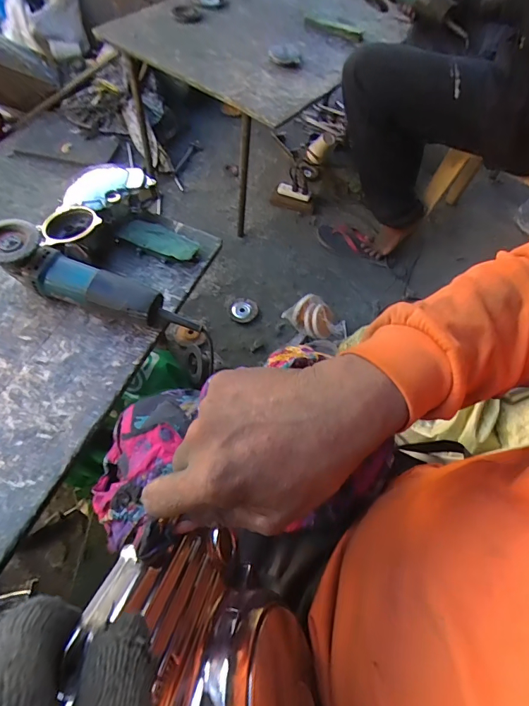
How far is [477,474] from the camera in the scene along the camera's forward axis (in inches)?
12.78

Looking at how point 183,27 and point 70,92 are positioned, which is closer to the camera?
point 183,27

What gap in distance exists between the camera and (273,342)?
1.150 meters

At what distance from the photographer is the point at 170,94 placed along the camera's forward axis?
174.2 cm

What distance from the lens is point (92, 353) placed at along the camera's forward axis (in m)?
0.636

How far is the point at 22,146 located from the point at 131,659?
191.5 centimetres

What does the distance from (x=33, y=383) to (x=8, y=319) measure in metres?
0.135

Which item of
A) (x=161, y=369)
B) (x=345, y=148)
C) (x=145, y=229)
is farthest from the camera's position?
(x=345, y=148)

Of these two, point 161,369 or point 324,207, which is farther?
point 324,207

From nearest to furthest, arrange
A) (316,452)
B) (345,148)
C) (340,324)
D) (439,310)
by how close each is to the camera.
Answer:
1. (316,452)
2. (439,310)
3. (340,324)
4. (345,148)

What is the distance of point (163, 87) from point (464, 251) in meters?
1.392

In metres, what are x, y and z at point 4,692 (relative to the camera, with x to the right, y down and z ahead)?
(-0.084, 0.110, 0.132)

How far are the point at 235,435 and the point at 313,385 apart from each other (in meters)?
0.054

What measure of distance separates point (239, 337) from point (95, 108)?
4.086 feet

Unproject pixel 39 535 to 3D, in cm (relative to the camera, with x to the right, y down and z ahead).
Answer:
(-47.7, 38.6, 86.9)

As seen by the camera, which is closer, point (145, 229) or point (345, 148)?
point (145, 229)

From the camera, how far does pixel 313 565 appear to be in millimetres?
386

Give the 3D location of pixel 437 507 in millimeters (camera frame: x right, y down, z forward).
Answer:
(130, 116, 309)

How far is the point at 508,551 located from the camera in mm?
257

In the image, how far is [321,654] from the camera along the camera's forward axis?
304mm

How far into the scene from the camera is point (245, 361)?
3.591 feet

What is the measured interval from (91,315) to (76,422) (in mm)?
187

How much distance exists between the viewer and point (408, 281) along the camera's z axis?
4.319 ft
